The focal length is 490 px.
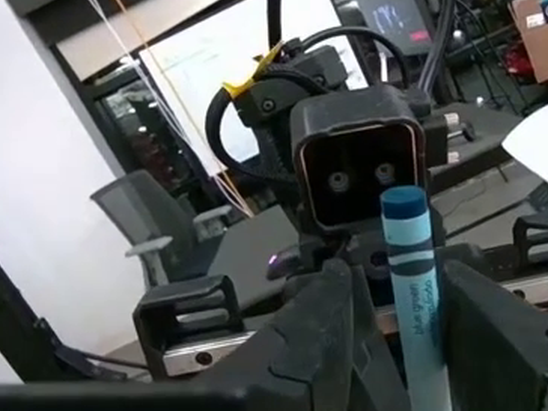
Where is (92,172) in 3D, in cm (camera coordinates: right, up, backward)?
(-117.1, 22.1, -344.4)

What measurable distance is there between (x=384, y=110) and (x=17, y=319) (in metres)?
0.487

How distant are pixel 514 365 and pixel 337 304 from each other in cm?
2.8

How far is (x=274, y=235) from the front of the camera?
123.7 cm

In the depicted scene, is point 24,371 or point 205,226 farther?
point 205,226

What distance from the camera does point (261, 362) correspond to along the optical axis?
6.3 centimetres

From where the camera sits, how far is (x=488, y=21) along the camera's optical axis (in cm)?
315.5

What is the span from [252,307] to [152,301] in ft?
2.577

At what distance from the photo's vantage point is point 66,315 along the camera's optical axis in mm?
3395

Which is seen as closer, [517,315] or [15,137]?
[517,315]

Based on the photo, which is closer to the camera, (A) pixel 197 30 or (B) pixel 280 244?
(B) pixel 280 244

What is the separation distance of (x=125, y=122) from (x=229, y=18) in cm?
107.1

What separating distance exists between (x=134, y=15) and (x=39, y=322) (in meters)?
3.165

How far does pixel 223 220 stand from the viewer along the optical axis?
3217 mm

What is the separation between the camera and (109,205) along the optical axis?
2.792 metres

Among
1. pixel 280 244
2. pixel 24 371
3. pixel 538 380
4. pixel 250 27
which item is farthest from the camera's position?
pixel 250 27

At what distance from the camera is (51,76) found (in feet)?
11.137

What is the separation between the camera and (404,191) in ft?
0.291

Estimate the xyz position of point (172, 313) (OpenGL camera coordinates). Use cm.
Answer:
(-3.9, -4.2, -20.1)

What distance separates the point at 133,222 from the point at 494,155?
90.10 inches

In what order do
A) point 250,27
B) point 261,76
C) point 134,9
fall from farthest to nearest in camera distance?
point 134,9, point 250,27, point 261,76

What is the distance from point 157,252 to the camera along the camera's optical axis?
2.711 meters

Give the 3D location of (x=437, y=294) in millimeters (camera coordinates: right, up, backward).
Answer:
(32, -17, -92)
